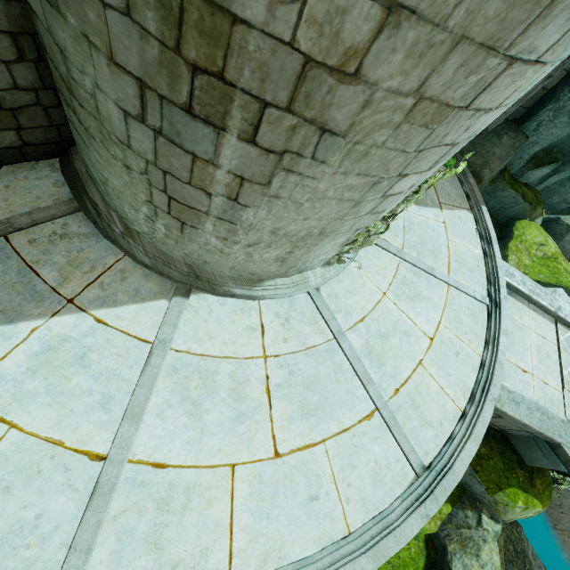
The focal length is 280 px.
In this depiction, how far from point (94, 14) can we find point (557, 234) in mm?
14633

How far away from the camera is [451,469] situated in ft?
16.2

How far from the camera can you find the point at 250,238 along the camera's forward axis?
144 inches

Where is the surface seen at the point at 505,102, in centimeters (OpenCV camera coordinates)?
(200, -165, 259)

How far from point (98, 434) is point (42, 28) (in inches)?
170

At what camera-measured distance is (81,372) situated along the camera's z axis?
372cm

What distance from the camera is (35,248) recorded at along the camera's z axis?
404 cm

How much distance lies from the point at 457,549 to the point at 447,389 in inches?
172

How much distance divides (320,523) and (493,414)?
16.2 ft

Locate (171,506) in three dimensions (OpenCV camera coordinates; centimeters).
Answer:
(-142, 276, 356)

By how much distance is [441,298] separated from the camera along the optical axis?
263 inches

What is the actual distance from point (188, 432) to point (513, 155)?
37.4 ft

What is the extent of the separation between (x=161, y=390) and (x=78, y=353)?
1181mm

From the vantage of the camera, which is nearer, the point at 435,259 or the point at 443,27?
the point at 443,27

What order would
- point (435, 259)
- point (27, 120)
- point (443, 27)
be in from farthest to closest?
point (435, 259)
point (27, 120)
point (443, 27)

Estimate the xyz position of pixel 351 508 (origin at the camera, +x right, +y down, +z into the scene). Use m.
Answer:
(1.00, 3.38, 4.30)

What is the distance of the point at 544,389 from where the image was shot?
6945mm

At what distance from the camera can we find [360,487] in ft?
14.6

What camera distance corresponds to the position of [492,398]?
5.86 m

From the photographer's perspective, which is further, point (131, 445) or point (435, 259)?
point (435, 259)

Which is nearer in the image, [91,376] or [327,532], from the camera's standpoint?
[91,376]

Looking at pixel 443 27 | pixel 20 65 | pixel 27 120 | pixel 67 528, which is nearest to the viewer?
pixel 443 27

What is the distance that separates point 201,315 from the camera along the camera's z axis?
4.54 metres
